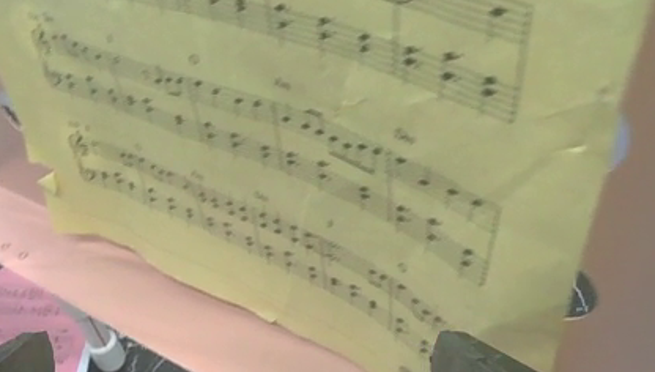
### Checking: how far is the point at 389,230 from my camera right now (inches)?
I'd estimate 6.8 in.

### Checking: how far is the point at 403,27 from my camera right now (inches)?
I'd estimate 5.5 in.

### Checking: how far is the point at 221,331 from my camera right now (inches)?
I'd estimate 9.5 in.

